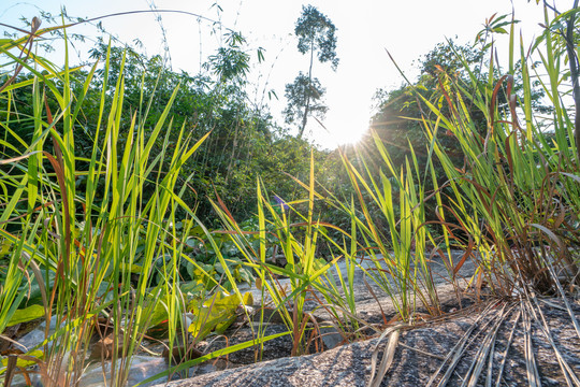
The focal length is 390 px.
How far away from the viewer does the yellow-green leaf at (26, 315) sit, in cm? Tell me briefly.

Seen from the camera, the yellow-green leaf at (26, 315) lies at a depth of 80.5 cm.

